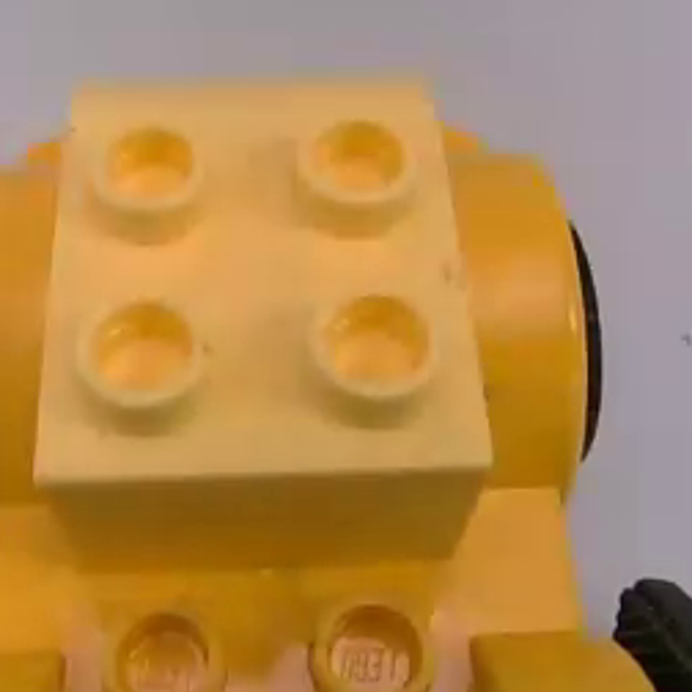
[request] I'd like the distance from the camera to the yellow block at (x=262, y=396). Roughly is fine.
[reply] around 78 mm
[request] will need to grip the yellow block at (x=262, y=396), how wide is it
Roughly is fine.
[reply] around 32 mm
